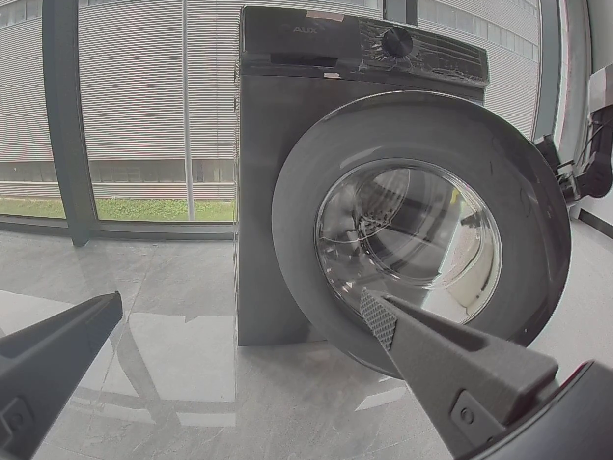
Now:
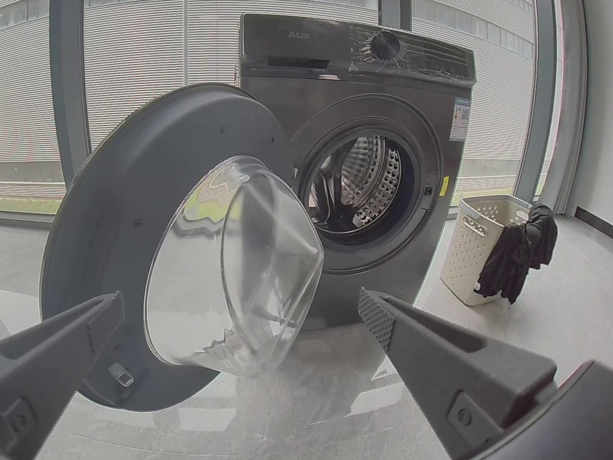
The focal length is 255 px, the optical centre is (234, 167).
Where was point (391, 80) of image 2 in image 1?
[403, 80]
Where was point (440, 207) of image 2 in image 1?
[450, 214]
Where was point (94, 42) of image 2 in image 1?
[90, 42]
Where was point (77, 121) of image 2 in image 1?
[71, 121]
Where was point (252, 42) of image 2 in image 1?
[254, 37]
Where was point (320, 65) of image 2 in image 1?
[327, 63]
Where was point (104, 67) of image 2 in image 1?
[100, 66]
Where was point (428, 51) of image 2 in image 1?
[441, 50]
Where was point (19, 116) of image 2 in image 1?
[13, 117]
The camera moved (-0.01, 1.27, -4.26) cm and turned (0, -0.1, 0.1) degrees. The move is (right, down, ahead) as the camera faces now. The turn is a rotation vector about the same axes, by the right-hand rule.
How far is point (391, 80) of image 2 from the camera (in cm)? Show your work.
In image 1: (403, 80)
Lens distortion: too large to triangulate
Depth by eye ≈ 46.4 cm
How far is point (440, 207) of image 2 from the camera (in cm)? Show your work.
In image 1: (450, 214)
Lens distortion: too large to triangulate
Depth by eye ≈ 56.9 cm
